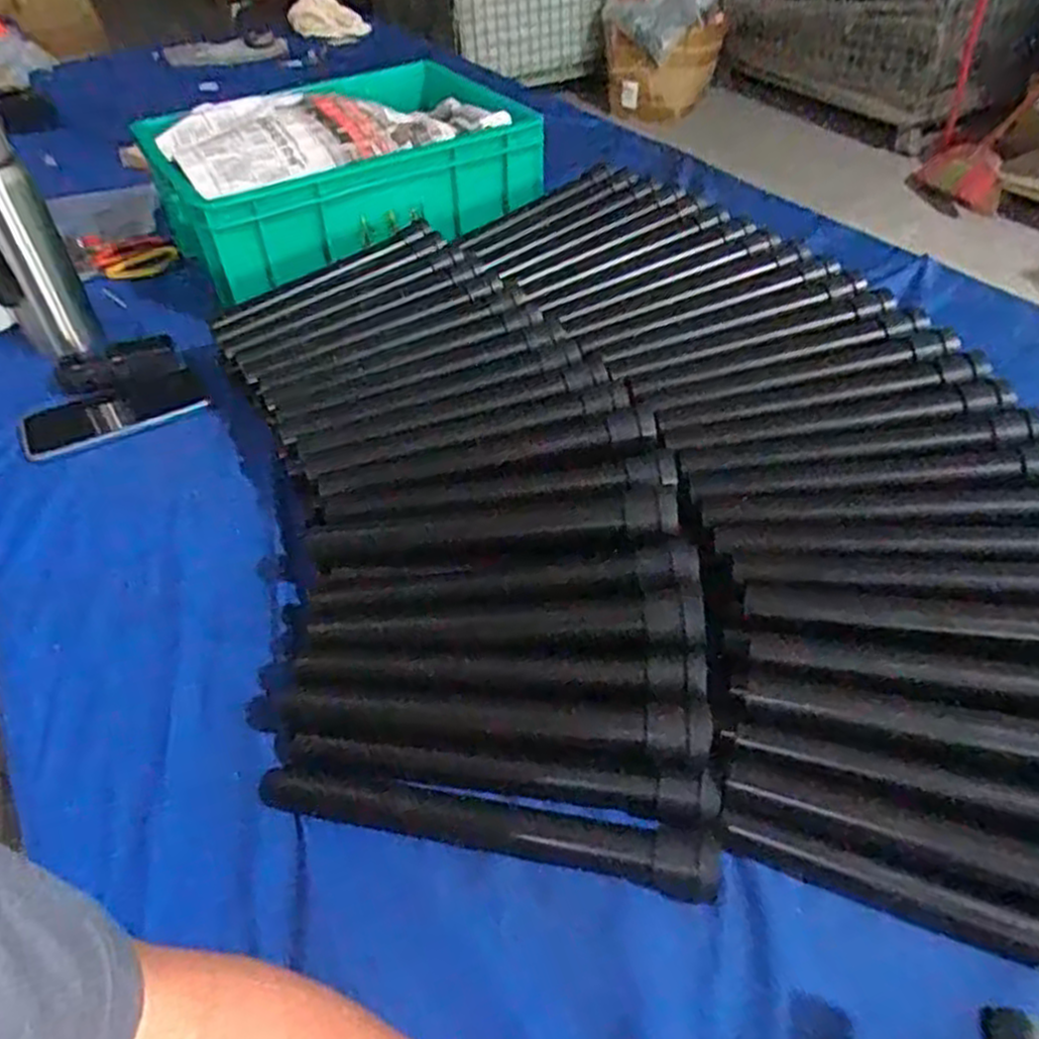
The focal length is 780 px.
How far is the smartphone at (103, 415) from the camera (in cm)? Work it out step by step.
Edge pixels: (20, 441), (204, 387)
True span parallel to the image plane ~ 18.5 cm
Apparent span = sqrt((204 - 20)**2 + (441 - 387)**2) = 192 px
Depth = focal length * true span / apparent span = 780 * 18.5 / 192 = 75.2 cm
